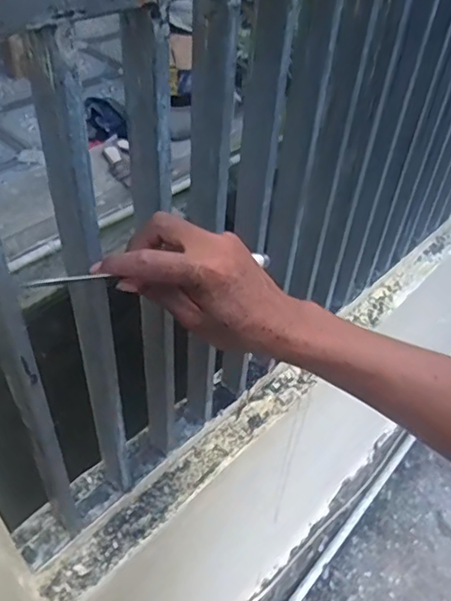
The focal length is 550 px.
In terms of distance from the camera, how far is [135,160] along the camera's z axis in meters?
0.417

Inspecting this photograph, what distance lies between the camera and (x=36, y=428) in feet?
1.572

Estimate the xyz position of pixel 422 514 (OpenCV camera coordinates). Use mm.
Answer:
(733, 790, 1969)

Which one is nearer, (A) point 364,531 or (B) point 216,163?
(B) point 216,163

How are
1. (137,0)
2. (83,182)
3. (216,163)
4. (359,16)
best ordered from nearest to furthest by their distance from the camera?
1. (137,0)
2. (83,182)
3. (216,163)
4. (359,16)

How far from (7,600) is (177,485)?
267 millimetres

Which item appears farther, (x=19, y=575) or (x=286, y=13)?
(x=19, y=575)

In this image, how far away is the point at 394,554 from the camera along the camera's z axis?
6.182 ft

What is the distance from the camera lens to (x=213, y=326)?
0.394 meters

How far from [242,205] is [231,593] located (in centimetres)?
112.8

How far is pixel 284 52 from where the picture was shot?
439 mm

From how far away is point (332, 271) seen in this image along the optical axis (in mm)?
781

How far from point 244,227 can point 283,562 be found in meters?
1.210

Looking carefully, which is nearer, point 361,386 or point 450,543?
point 361,386

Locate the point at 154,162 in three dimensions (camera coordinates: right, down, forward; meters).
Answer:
(-0.050, -0.101, 0.404)

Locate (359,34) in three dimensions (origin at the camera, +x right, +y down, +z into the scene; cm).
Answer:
(13.1, -25.8, 52.1)

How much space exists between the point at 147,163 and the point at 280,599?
1.679m

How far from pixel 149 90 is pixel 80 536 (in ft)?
1.670

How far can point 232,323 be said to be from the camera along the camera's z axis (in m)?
0.392

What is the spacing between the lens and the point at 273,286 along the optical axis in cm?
42.2

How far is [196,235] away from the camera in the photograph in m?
0.391

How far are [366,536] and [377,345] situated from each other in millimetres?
1734

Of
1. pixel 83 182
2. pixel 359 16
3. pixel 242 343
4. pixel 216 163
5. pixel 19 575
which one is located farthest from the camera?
pixel 19 575
